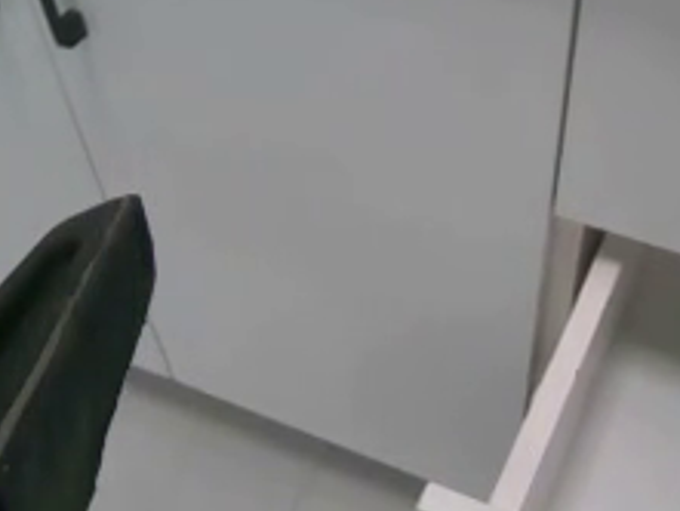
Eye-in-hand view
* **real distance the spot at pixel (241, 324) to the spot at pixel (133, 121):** 220 mm
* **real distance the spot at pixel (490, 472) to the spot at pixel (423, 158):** 364 mm
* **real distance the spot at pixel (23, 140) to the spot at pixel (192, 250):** 151 mm
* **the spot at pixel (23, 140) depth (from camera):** 794 mm
